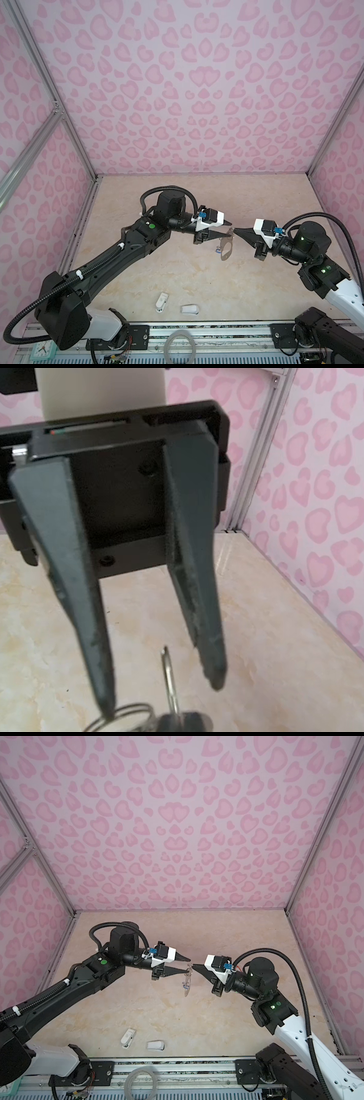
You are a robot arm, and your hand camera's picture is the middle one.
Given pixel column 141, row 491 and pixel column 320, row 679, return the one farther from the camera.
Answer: Pixel column 320, row 679
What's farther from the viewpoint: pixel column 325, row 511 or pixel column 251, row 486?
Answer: Pixel column 251, row 486
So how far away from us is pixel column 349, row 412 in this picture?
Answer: 68.6 centimeters
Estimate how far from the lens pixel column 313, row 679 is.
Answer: 56.5 centimeters
